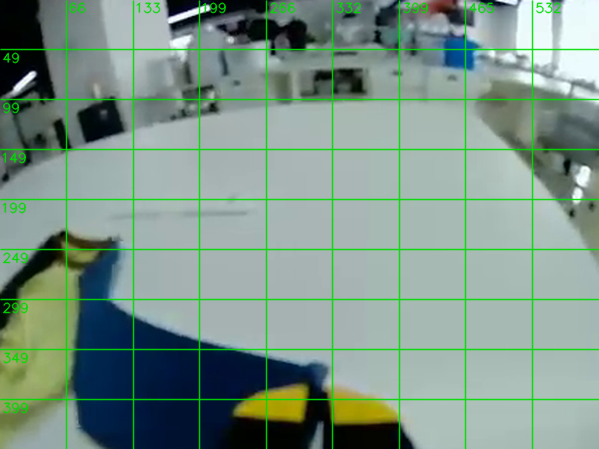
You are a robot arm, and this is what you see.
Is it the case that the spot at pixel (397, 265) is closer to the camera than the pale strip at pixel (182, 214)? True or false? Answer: true
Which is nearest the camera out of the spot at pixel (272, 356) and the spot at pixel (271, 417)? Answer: the spot at pixel (271, 417)
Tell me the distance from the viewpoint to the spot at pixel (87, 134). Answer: 2237 mm
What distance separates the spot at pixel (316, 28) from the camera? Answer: 5230 mm
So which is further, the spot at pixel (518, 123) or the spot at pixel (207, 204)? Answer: the spot at pixel (518, 123)
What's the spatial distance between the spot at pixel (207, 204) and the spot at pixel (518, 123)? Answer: 2921 mm
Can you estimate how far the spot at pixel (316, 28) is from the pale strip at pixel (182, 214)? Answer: 6245 mm
